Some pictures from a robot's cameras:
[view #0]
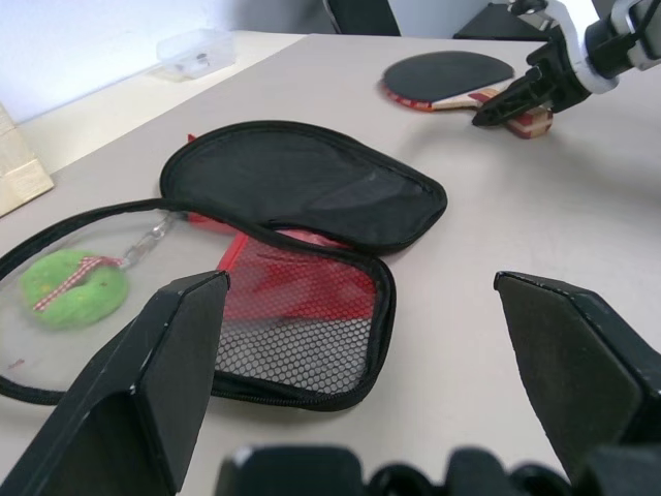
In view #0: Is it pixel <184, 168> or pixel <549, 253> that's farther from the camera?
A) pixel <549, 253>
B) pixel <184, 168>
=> B
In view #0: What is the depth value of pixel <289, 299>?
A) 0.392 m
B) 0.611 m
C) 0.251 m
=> C
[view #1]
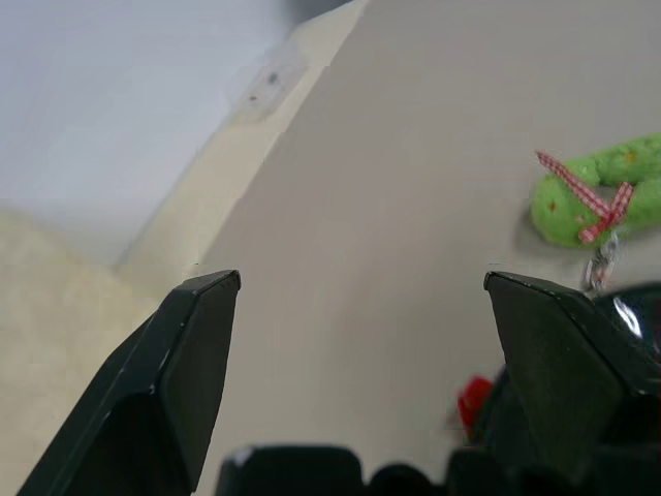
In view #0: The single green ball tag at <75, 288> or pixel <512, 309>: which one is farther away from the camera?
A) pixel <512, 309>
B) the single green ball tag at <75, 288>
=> B
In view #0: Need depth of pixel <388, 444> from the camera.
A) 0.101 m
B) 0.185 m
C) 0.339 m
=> B
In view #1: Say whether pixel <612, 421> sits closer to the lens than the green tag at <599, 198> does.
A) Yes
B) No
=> A
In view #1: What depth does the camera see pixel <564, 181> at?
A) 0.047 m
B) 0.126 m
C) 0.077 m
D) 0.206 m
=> D
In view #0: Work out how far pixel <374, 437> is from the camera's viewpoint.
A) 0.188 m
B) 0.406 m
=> A
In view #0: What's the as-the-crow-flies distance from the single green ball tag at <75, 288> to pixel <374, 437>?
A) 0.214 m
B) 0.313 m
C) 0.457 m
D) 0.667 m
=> A
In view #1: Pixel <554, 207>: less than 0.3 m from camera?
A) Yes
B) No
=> A
